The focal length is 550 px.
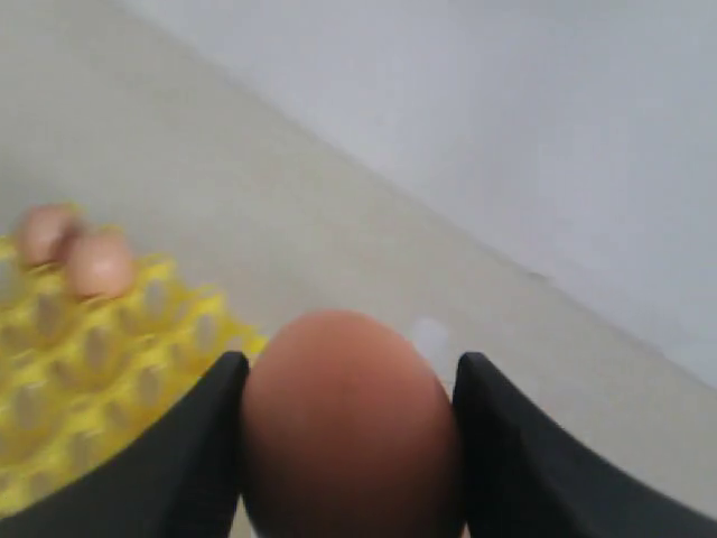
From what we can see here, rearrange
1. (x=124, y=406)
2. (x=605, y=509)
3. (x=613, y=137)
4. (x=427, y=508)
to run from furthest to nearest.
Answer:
(x=613, y=137) > (x=124, y=406) > (x=427, y=508) > (x=605, y=509)

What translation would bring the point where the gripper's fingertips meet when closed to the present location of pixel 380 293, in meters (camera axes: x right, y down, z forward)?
(0.020, 0.009, 0.351)

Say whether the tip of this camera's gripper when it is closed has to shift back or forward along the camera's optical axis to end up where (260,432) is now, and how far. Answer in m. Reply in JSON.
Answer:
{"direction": "back", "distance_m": 0.026}

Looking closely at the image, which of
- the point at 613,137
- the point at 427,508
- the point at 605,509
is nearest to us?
the point at 605,509

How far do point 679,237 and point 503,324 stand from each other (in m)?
0.146

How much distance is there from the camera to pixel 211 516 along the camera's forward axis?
0.091m

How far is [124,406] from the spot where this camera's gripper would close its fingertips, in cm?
24.1

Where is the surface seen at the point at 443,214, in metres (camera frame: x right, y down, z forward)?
(0.083, -0.029, 0.534)

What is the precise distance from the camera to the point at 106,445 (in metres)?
0.306

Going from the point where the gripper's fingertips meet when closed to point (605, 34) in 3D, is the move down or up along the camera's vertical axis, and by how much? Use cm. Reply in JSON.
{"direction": "up", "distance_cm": 16.8}

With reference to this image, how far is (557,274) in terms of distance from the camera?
485 millimetres

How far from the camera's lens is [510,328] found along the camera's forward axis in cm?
46.4

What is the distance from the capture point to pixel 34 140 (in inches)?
21.17

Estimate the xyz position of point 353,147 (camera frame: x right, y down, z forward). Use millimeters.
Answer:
(-4, -99, 563)

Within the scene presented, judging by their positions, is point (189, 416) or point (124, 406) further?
point (124, 406)

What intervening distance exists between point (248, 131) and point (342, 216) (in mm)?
158

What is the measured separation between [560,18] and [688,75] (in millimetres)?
88

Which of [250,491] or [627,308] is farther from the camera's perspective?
[627,308]

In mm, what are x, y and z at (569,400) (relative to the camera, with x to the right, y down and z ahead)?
(162, 119, 424)

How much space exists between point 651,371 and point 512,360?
118 mm

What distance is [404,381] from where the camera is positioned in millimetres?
97

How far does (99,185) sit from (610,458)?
47.8cm

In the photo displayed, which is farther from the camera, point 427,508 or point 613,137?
point 613,137

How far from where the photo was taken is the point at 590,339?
0.470m

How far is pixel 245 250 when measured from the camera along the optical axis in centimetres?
48.3

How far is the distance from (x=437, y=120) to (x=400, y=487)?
42.5 centimetres

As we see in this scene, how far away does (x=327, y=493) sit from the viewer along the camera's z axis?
85mm
